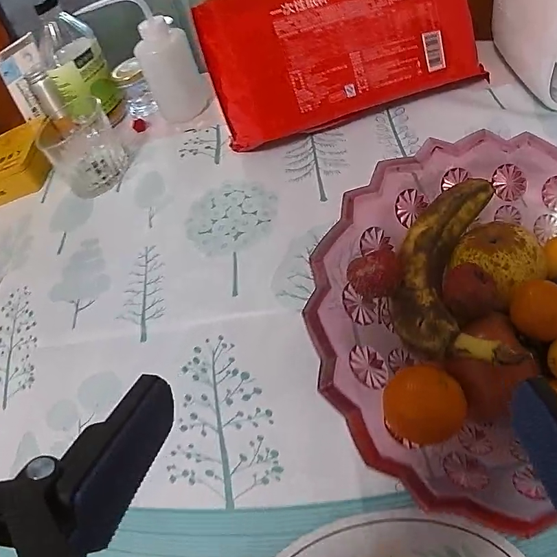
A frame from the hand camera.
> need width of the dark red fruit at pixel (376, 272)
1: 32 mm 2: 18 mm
1
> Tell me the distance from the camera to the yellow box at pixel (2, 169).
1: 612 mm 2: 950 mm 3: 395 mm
3
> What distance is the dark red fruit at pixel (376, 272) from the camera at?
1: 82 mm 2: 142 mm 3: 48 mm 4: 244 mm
4
